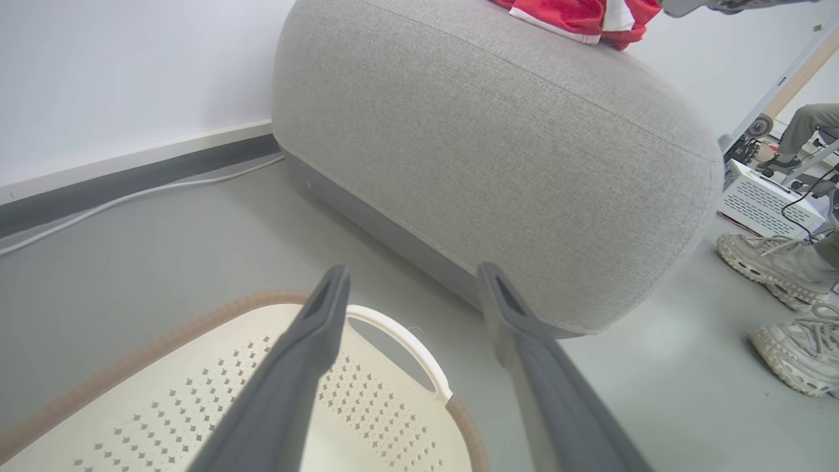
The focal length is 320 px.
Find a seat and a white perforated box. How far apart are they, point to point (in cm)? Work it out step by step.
Seat: pixel (498, 131), depth ~ 30.9 cm
White perforated box: pixel (766, 202), depth ~ 104.9 cm
Offset in the image plane ~ 112.4 cm
Depth offset = 104.9 - 30.9 = 74.0 cm
Distance = sqrt(offset in the image plane**2 + depth offset**2) = sqrt(112.4**2 + 74.0**2) = 134.6 cm
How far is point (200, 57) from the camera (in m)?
0.459
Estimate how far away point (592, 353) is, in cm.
52.2
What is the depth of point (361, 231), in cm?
56.4
